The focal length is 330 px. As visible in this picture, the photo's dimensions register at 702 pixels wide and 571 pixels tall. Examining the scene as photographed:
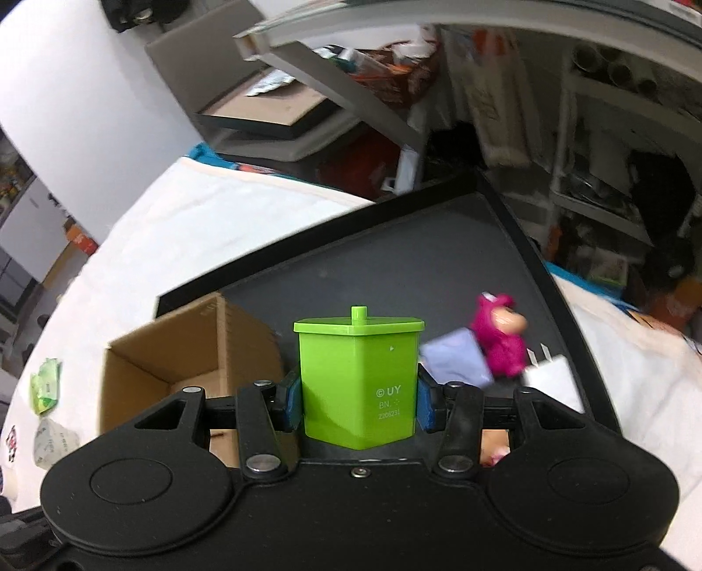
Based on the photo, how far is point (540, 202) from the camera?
710mm

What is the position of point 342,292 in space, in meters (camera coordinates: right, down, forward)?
(-0.017, 0.003, 0.313)

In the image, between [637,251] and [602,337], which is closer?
[602,337]

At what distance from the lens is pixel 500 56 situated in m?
0.39

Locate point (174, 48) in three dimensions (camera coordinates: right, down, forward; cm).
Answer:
(-50.5, -65.2, 59.8)

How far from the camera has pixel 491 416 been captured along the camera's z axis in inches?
3.30

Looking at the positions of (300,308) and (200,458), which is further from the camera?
(300,308)

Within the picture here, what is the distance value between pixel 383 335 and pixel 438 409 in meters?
0.03

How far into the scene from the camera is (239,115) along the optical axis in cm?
64.3

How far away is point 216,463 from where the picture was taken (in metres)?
0.05

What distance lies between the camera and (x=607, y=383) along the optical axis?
19.2 cm

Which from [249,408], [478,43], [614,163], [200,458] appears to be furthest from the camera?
[614,163]

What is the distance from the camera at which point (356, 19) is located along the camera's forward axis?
221mm

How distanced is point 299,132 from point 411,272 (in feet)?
1.36

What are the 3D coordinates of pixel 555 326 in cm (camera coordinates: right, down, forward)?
(15.9, 3.0, 23.2)

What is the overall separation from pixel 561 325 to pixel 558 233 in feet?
2.04

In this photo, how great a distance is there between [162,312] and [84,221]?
4.668 feet

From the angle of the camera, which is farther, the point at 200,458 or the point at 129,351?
the point at 129,351

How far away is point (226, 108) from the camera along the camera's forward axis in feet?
2.21

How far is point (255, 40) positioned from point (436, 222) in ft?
1.01

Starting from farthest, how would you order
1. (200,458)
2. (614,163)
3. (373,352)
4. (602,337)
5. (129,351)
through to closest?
(614,163), (129,351), (602,337), (373,352), (200,458)

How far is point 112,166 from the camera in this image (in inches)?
46.11

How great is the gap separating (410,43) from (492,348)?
0.65m
